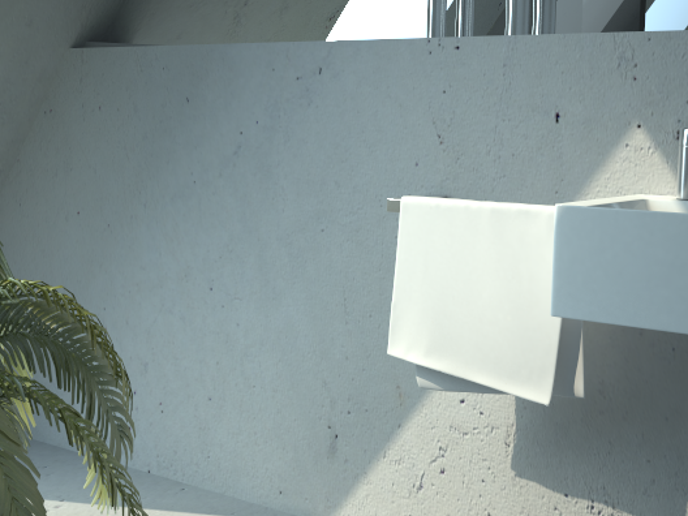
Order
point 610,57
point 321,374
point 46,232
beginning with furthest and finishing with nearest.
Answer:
point 46,232 > point 321,374 > point 610,57

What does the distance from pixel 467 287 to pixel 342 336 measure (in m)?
0.55

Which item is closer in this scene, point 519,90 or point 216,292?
point 519,90

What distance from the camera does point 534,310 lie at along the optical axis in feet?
7.69

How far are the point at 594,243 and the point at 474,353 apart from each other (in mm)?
485

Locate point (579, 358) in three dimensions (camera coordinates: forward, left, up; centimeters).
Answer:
(233, -47, -20)

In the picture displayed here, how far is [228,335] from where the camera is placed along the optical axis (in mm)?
3122

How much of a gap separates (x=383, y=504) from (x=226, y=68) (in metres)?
1.20

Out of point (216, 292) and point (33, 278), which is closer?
point (216, 292)

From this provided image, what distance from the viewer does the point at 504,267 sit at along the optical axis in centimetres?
237

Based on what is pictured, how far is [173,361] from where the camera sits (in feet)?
10.7

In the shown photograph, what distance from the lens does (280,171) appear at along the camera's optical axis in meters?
2.96

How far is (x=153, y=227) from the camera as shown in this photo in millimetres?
3257

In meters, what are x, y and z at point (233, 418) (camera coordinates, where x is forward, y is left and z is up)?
(3.14, 0.30, -0.44)

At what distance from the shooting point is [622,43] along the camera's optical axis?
2.40 meters

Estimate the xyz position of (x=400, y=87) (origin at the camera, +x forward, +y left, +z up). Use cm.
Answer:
(273, -13, 40)

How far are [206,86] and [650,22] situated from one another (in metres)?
1.19

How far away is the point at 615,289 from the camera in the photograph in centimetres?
203

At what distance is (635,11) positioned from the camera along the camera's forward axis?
250 cm

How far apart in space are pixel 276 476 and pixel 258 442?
0.10 metres

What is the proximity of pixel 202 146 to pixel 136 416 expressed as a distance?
83 cm

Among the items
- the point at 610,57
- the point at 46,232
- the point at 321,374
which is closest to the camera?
the point at 610,57

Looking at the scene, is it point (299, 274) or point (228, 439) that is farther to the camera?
point (228, 439)
